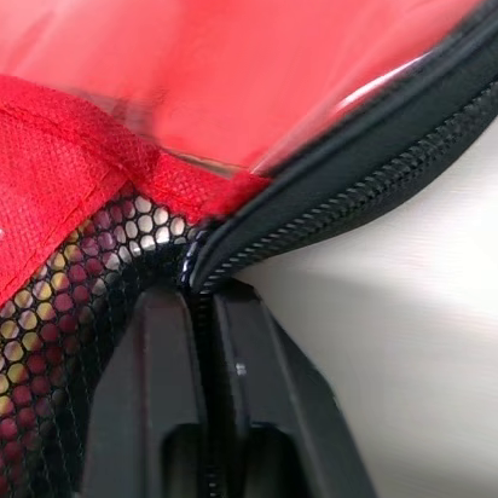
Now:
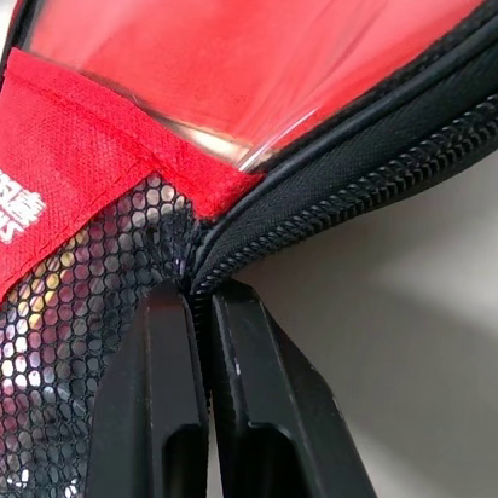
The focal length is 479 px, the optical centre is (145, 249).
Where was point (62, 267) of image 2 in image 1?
moved
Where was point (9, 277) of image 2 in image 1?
moved
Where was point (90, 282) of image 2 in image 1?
moved
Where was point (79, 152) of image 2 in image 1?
moved
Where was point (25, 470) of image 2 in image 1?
out of view
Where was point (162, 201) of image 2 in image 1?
moved
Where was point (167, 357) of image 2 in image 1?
on the gripper
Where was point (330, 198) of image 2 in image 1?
on the gripper
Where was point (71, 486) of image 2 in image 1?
out of view
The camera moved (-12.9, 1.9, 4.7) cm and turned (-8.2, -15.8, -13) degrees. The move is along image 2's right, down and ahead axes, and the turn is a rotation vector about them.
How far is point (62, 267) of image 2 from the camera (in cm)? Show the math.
In image 1: it moved, so can't triangulate
Depth ≈ 10.9 cm
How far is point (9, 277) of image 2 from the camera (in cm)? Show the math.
In image 1: it moved, so can't triangulate
Depth ≈ 11.9 cm
